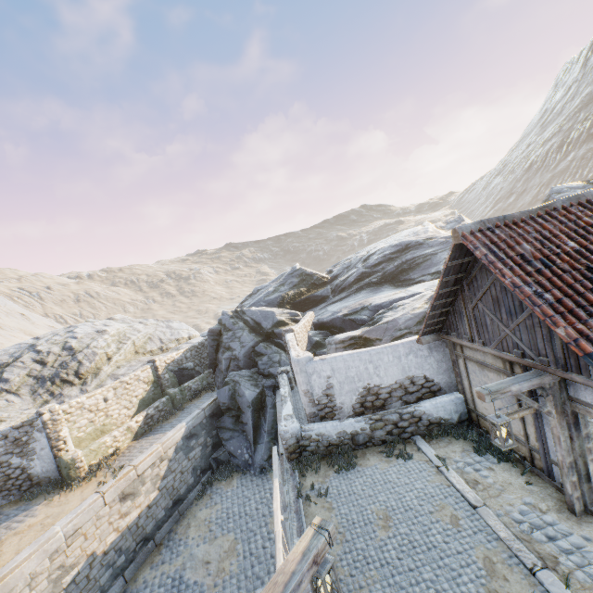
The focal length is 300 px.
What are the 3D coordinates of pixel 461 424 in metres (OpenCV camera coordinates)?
(5.16, 4.00, 9.25)

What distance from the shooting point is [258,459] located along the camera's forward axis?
1512 centimetres

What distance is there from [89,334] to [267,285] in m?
15.2

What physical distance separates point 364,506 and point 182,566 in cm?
831

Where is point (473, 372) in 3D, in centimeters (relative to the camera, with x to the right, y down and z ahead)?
(500, 213, 835)

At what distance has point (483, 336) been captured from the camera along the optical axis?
7.15 m

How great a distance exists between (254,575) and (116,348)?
61.8 feet

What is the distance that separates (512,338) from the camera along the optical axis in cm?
623

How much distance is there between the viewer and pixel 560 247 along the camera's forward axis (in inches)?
213

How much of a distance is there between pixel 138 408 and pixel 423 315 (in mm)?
15801

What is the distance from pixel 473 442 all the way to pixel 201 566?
1040 cm

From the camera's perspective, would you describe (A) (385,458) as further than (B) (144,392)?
No

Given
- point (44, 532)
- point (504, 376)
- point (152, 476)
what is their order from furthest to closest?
point (152, 476)
point (44, 532)
point (504, 376)

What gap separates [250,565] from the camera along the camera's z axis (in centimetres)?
1023

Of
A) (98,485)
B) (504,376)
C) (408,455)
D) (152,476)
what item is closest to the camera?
(504,376)

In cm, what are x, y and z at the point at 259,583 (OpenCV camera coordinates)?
(-118, 923, 954)

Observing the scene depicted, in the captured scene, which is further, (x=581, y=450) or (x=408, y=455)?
(x=408, y=455)

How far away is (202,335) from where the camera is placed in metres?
26.6

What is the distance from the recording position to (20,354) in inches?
846

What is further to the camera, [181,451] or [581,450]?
[181,451]

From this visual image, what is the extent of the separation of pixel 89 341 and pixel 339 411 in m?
21.6

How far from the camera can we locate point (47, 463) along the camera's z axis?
1253 centimetres

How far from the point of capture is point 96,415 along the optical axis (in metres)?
14.5
